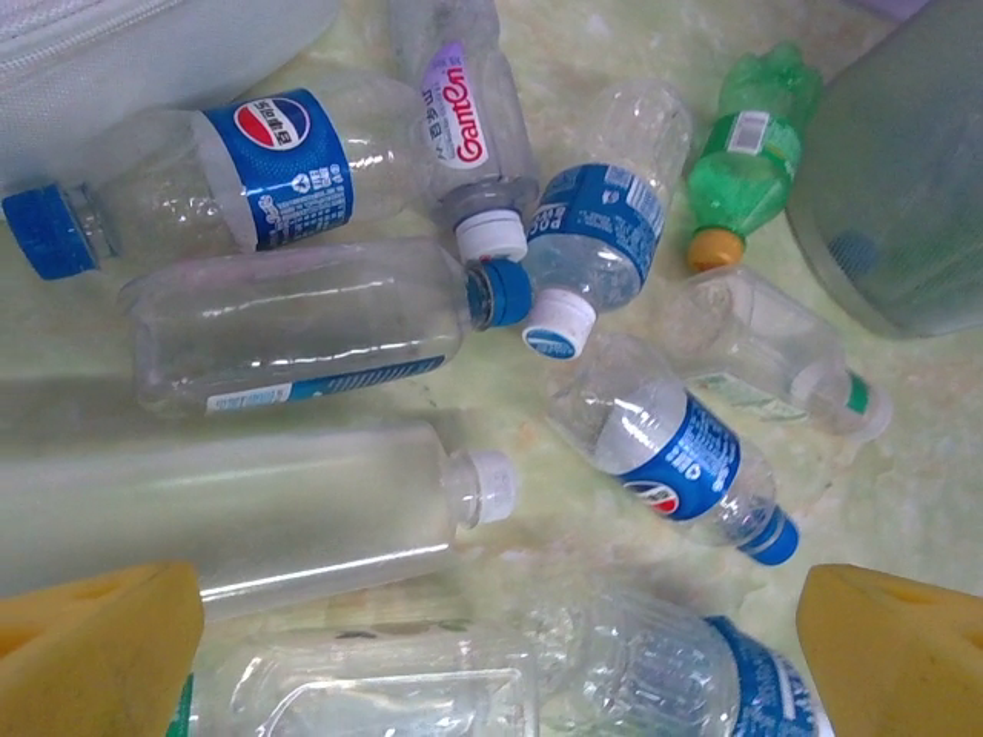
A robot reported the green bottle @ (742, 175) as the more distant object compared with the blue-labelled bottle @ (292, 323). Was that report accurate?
yes
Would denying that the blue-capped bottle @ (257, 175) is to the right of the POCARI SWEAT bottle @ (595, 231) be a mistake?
no
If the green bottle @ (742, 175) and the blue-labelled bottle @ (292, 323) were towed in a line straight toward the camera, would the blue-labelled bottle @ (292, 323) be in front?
yes
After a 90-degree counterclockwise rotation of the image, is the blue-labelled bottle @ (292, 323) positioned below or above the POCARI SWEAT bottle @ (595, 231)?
below
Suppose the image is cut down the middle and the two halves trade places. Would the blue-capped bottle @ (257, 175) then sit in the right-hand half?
yes
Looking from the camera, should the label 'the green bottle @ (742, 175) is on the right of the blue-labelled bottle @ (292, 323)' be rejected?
no
